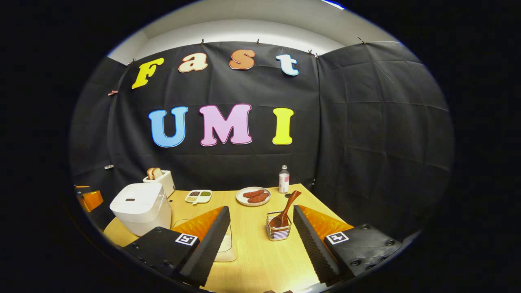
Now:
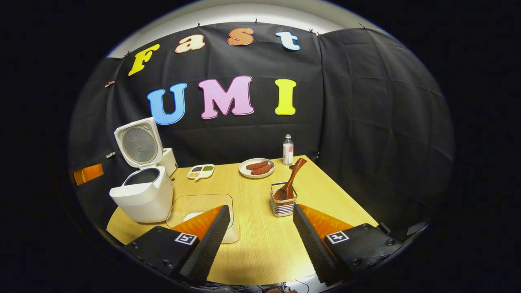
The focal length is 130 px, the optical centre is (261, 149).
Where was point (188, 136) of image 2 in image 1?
[187, 161]
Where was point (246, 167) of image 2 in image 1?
[243, 194]
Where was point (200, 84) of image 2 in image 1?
[201, 109]
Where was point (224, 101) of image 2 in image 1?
[223, 129]
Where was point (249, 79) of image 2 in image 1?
[248, 107]
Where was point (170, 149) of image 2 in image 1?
[168, 172]
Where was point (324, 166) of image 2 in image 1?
[319, 195]
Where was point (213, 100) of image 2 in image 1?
[212, 127]
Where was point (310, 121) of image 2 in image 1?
[306, 149]
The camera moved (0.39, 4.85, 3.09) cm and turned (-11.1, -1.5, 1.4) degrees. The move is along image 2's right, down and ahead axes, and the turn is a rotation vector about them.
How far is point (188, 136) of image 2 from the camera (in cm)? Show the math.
Match in image 1: (187, 161)
Lens distortion: too large to triangulate
Depth ≈ 79.1 cm
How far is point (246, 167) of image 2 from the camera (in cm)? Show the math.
Match in image 1: (243, 194)
Lens distortion: too large to triangulate
Depth ≈ 75.7 cm
